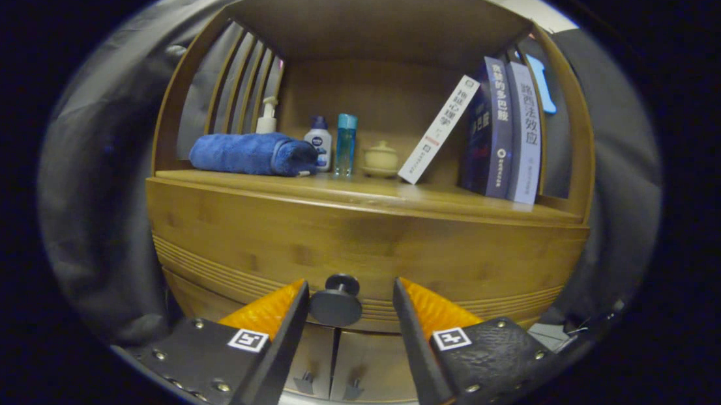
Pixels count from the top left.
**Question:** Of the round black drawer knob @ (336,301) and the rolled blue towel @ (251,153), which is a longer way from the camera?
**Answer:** rolled blue towel

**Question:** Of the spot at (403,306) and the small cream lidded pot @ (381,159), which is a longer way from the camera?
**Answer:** small cream lidded pot @ (381,159)

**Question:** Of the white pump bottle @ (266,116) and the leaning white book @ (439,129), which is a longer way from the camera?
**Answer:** white pump bottle

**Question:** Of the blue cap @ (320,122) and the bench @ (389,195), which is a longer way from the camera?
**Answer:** blue cap

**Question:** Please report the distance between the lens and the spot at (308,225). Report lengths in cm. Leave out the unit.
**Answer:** 16.2

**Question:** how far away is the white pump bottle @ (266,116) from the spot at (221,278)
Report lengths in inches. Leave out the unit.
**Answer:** 15.6

